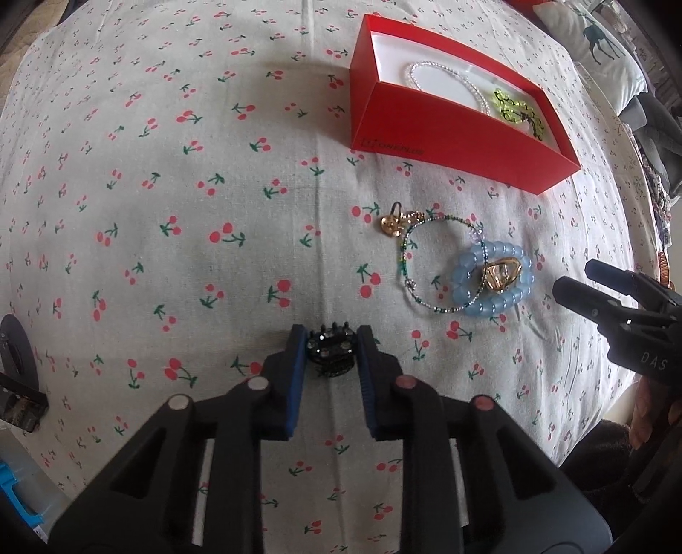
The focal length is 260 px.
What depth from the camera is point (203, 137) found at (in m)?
0.13

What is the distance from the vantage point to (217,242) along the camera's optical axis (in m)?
0.12

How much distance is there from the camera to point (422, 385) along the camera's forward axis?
7.5 centimetres

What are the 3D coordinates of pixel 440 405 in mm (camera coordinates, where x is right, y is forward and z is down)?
(33, 66, 41)

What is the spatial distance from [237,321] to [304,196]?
72mm

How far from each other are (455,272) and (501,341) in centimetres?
5.7

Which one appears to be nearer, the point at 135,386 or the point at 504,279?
the point at 135,386

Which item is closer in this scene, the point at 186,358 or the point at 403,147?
the point at 186,358

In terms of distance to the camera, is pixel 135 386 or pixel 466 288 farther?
pixel 466 288

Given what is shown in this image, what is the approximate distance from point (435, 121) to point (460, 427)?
0.14 m

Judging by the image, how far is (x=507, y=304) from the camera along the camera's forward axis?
0.15 metres

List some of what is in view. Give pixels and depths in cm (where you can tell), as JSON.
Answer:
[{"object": "red box", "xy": [448, 136], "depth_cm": 12.7}, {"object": "gold charm", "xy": [391, 224], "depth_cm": 14.2}, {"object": "thin beaded strand", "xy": [426, 264]}, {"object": "small black hair clip", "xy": [331, 350], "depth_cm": 11.2}]

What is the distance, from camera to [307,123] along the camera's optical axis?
0.14 m

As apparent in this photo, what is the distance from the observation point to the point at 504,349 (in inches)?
5.39

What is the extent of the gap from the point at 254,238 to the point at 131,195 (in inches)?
3.24

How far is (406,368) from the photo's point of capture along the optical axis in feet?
0.41

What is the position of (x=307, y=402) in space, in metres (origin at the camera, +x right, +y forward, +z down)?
(-0.011, 0.114, 0.064)

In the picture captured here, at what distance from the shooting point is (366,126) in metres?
0.13
